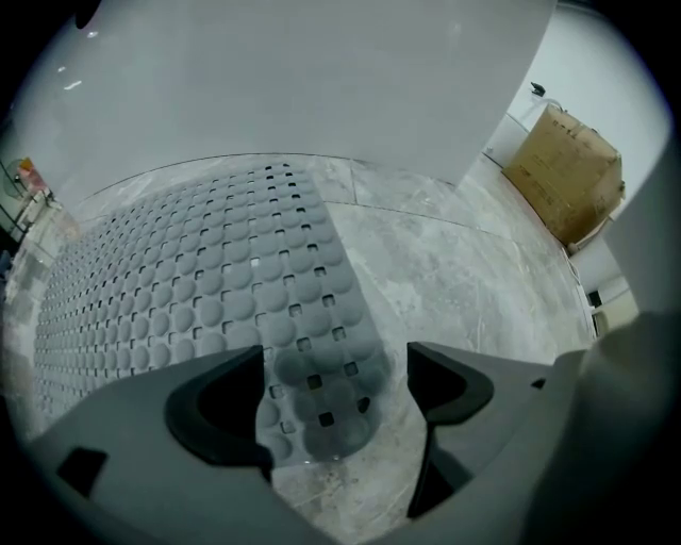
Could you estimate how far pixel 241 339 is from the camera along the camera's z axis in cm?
11.2

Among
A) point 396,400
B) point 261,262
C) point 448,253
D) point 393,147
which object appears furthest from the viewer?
point 393,147

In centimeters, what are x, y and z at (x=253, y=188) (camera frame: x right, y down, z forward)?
(-11.8, -11.3, 19.3)

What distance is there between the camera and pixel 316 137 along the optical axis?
0.784 ft

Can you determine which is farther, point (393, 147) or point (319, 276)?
point (393, 147)

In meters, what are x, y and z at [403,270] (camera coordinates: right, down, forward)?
(0.070, 0.000, 0.166)

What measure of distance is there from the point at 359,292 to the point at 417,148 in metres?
0.312

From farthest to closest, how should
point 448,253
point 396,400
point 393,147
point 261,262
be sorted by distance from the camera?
1. point 393,147
2. point 448,253
3. point 261,262
4. point 396,400

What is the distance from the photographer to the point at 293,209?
183 millimetres

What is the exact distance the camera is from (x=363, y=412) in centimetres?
9.9

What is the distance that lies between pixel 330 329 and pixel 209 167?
1.120 ft

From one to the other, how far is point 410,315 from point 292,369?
11.4 cm

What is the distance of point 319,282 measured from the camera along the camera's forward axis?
0.145m

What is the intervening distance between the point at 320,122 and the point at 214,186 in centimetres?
20.2

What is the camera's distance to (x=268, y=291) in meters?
0.134

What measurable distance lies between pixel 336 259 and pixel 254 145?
0.282m

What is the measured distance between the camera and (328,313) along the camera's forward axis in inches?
5.24

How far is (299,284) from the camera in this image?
0.141 meters

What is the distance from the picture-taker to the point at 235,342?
11.0 centimetres

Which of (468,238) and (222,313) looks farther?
(468,238)

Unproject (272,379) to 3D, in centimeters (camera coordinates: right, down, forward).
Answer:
(-5.0, 8.2, 10.2)

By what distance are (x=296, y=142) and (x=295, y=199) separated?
6.10 inches
